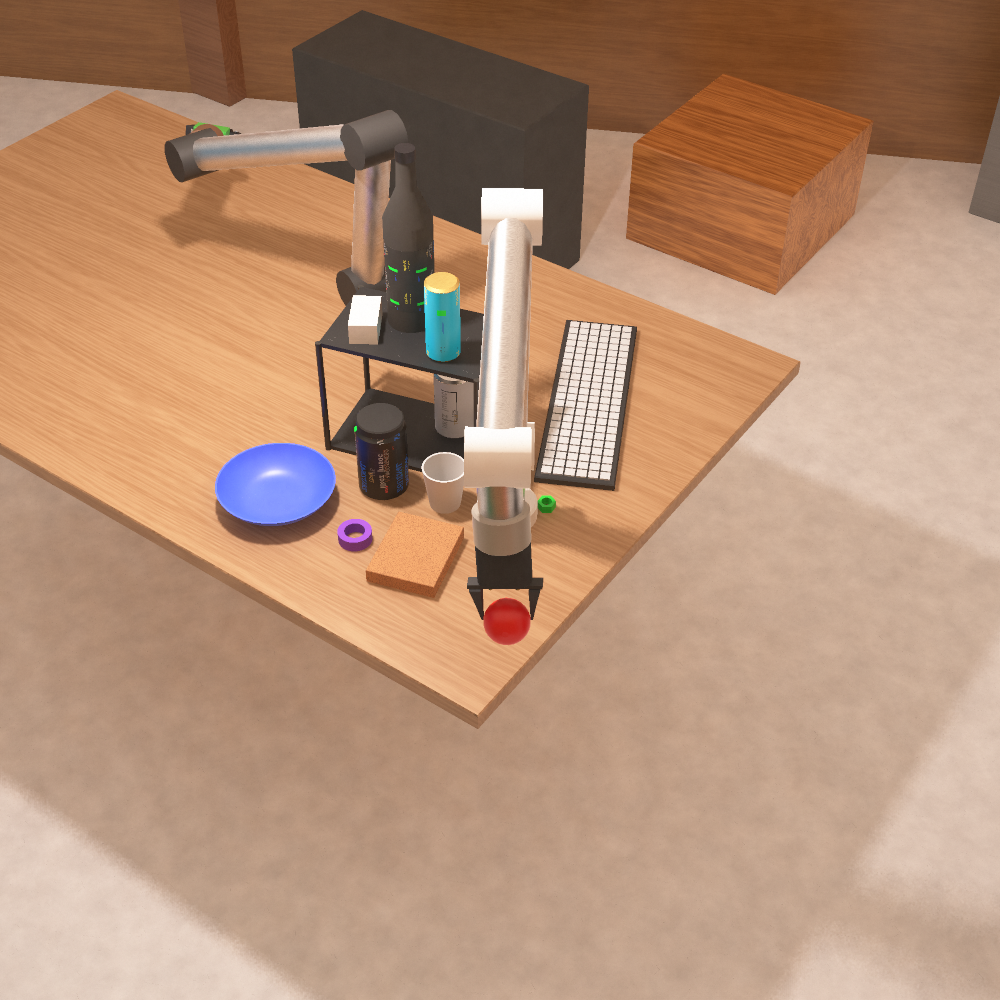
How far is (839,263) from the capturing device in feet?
13.63

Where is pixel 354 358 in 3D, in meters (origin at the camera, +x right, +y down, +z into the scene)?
(-0.259, -0.252, 2.547)

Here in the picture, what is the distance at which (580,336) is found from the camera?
101.27 inches

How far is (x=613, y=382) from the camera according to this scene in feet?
8.14

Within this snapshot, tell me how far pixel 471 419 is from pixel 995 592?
1.47 m

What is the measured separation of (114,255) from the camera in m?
2.78

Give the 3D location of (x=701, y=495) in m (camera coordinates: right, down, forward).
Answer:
(0.482, -0.011, 3.427)

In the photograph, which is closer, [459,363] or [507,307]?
[507,307]

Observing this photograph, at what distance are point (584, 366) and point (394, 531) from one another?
0.52 metres

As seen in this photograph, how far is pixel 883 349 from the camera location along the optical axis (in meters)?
3.85

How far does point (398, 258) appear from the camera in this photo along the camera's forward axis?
2.15m

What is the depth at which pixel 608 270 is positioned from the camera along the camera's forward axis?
13.510 ft

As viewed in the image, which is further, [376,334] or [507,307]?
[376,334]

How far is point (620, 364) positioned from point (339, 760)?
98.4 centimetres

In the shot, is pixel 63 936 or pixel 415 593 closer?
pixel 415 593

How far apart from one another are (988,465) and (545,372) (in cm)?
150.2

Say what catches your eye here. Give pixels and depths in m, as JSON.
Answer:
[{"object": "can", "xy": [453, 406], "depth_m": 2.326}, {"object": "keyboard", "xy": [587, 406], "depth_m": 2.433}]

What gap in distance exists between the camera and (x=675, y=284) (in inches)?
160.21
